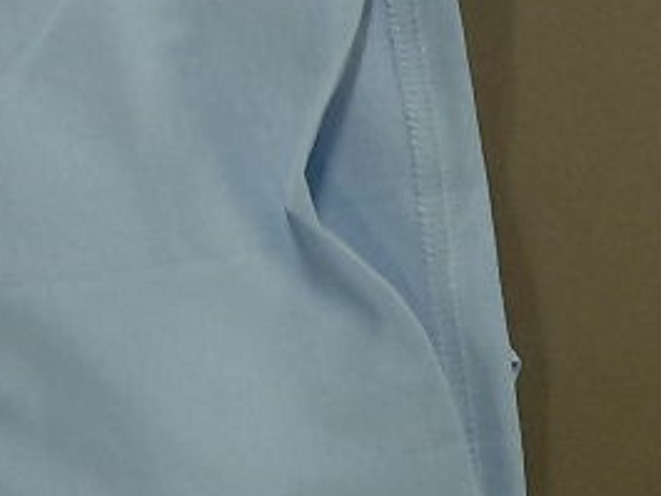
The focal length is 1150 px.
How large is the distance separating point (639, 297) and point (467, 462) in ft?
0.206

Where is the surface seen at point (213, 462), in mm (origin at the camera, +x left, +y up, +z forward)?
(32, -60, 326)

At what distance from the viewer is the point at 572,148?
1.004 feet

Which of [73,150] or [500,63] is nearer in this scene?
[500,63]

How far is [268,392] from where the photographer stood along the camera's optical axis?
12.69 inches

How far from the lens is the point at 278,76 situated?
0.330 metres

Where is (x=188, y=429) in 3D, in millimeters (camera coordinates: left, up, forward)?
(39, -51, 330)

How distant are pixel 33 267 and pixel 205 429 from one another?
7.2cm

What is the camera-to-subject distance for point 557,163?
12.08 inches

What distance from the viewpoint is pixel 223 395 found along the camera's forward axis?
32.7 cm

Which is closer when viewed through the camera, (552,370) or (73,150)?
(552,370)

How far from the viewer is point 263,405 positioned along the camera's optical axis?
1.059ft

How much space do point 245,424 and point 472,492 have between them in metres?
0.067

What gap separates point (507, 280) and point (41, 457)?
144 mm

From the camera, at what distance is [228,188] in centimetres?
33.1

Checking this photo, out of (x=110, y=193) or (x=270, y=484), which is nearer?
(x=270, y=484)

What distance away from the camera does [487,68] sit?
1.036 ft

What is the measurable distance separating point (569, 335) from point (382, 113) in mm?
79

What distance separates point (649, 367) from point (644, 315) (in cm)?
1.4

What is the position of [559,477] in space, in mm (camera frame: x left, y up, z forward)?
(-60, -61, 299)

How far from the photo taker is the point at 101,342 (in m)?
0.341
